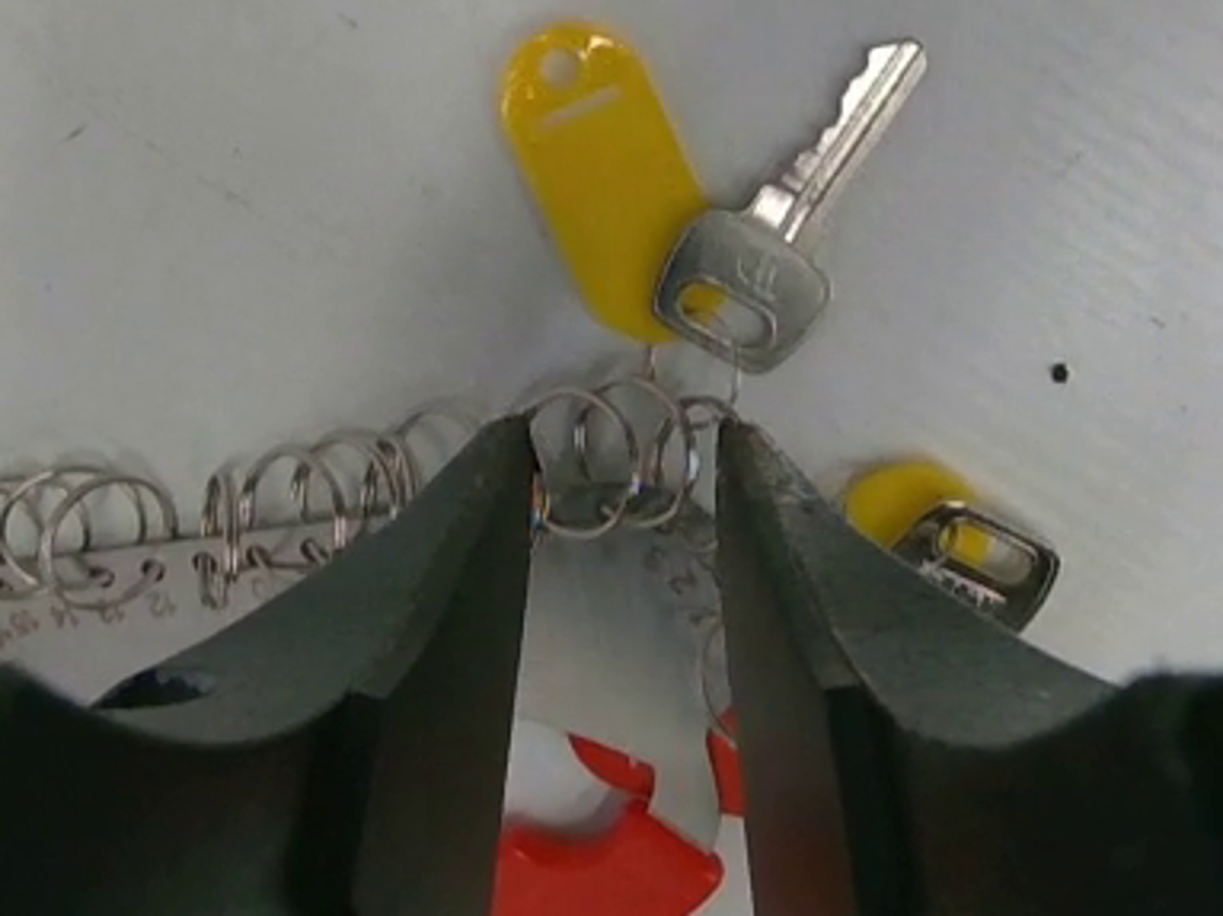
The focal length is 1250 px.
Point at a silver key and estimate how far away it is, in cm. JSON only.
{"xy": [767, 253], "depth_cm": 17.8}
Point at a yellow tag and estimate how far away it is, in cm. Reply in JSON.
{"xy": [595, 177], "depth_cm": 17.7}
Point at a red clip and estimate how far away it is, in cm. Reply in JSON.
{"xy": [563, 892], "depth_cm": 20.9}
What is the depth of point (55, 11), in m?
0.186
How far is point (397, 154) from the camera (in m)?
0.184
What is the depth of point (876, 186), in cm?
17.4
